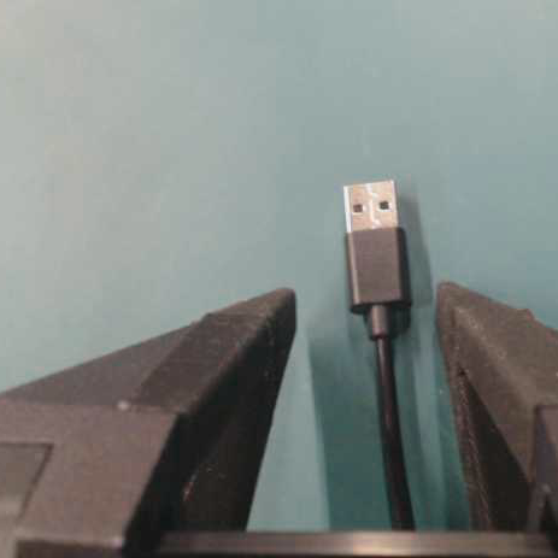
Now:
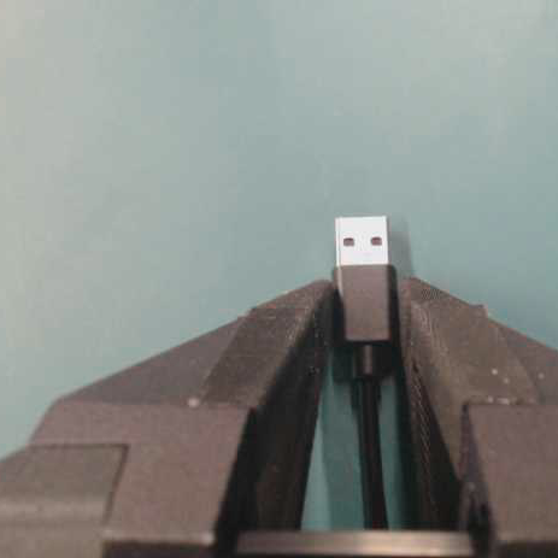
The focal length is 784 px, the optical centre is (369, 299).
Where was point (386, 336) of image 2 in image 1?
moved
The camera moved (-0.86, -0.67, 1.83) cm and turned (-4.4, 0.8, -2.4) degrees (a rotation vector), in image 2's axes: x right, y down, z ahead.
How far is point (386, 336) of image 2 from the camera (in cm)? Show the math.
Match in image 1: it moved, so can't triangulate
Estimated depth ≈ 16.2 cm
